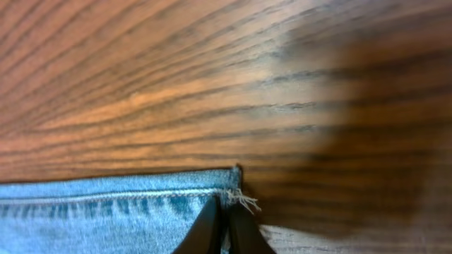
- How far is the denim at pixel <126, 214> from my fingertips? Reply in plain English.
- 0.05 meters from the fingertips.
